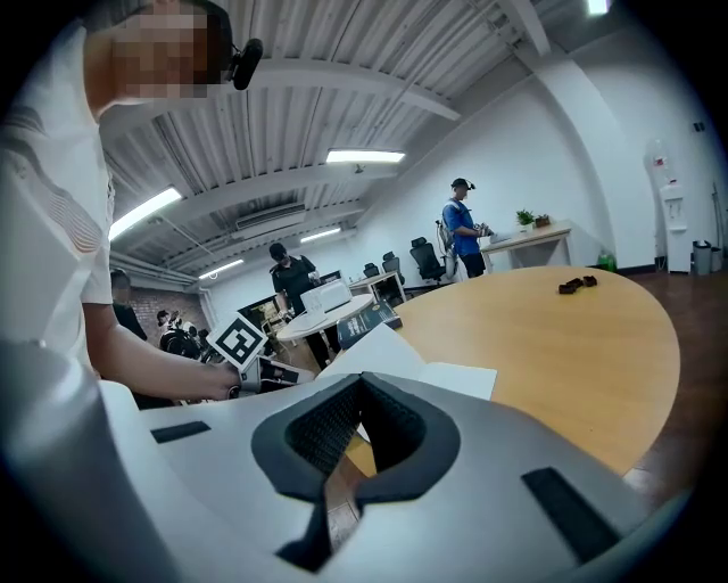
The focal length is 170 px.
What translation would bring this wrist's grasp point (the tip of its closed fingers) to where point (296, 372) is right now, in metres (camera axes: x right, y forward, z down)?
(-0.109, 0.171, 0.097)

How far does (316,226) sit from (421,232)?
304.2cm

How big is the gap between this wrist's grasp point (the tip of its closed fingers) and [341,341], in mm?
562

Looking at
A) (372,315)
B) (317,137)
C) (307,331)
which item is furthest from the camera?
(317,137)

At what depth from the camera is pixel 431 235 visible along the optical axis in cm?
340.2

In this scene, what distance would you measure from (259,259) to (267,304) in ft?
5.33

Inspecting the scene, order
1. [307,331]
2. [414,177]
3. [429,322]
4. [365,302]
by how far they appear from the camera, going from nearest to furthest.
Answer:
1. [429,322]
2. [307,331]
3. [365,302]
4. [414,177]

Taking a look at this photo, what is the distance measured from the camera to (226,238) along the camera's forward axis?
2.92 m

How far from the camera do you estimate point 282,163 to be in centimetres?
217.3

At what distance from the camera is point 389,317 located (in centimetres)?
67.7

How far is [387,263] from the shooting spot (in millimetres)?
4183

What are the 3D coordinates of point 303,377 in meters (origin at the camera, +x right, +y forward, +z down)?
(-0.106, 0.284, 0.162)

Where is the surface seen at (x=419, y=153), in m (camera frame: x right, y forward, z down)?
(1.090, 2.664, -2.556)

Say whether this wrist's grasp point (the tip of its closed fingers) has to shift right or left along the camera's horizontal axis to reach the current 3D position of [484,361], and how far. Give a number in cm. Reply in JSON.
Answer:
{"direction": "right", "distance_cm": 25.8}

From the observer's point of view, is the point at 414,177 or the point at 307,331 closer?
the point at 307,331

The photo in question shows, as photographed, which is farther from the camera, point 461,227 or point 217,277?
point 217,277

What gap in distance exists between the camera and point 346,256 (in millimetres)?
5396

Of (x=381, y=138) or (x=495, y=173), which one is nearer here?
(x=495, y=173)

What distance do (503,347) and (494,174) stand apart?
2934mm

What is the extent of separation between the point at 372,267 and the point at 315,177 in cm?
316.9

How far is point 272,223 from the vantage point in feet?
10.57

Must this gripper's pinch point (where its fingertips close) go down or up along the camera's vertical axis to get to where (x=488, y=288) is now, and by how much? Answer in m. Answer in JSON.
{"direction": "up", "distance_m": 0.052}

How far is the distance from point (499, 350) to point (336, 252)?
5.27 meters

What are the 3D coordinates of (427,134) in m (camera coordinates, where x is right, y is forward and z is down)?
(1.166, 2.337, -2.726)

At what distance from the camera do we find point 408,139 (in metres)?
2.58

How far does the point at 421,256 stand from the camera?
11.235 ft

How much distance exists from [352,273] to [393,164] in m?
3.29
